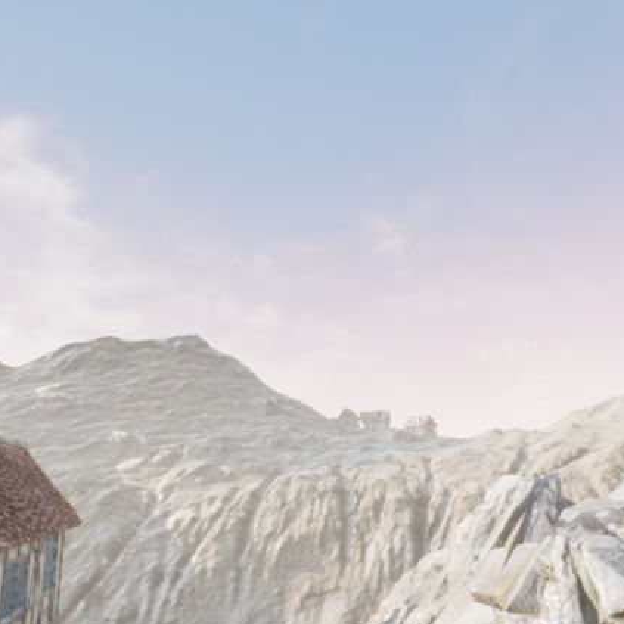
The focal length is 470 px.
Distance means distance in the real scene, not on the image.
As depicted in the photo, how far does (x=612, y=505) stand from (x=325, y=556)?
22367mm

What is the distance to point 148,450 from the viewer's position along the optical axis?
2613 inches

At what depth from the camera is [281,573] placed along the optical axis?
37171 mm

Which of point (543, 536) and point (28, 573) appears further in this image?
point (543, 536)

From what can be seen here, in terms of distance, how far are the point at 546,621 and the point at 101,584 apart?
30.6m

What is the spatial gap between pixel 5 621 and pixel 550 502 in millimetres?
27644

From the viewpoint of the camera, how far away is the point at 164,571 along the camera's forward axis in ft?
122

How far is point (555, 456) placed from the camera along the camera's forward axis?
47.6 meters

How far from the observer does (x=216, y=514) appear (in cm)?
4628

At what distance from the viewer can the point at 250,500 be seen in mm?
48622

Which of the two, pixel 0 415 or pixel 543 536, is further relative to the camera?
pixel 0 415

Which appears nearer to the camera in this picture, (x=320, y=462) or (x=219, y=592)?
(x=219, y=592)

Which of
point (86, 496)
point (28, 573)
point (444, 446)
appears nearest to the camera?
point (28, 573)

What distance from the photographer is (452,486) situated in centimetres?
4648

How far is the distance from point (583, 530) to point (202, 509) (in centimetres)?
3529

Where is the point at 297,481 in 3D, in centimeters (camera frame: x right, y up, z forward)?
(-172, -1912, 5159)

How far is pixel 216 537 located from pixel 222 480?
14.9 m

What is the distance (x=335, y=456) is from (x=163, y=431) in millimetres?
29514

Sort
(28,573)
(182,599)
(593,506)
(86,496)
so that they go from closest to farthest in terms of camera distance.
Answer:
(28,573), (593,506), (182,599), (86,496)

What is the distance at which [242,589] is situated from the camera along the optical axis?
3564 centimetres

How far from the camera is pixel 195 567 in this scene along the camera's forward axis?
37.2 metres

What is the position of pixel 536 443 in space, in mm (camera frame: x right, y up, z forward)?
(27163, -16348, 57554)

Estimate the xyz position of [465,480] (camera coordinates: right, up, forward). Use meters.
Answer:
(15.39, -17.27, 47.40)
